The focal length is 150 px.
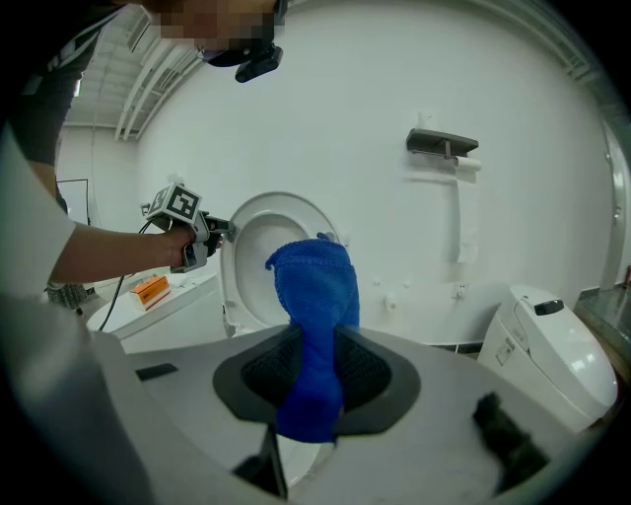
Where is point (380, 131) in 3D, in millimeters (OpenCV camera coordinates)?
(250, -505, 492)

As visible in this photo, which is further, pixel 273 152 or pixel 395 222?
pixel 273 152

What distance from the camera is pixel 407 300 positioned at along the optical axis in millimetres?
627

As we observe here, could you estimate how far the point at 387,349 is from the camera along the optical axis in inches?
2.52

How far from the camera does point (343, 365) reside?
0.086 metres

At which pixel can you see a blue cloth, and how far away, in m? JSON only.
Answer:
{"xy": [314, 287], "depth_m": 0.106}

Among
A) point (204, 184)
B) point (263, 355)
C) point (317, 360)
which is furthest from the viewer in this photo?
point (204, 184)

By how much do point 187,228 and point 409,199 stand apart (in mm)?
705

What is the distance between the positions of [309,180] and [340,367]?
69.1 cm

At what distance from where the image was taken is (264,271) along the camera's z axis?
365 millimetres

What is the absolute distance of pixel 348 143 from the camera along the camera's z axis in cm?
54.6

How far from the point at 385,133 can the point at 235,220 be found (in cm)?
65.7

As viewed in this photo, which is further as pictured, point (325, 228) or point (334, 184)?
point (334, 184)

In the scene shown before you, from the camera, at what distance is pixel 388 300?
61.1 centimetres

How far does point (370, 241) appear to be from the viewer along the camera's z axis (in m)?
0.621

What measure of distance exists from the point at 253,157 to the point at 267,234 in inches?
24.95

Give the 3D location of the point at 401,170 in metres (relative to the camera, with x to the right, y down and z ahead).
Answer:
(0.331, -0.336, 0.511)

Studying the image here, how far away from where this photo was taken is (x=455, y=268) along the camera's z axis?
526 millimetres
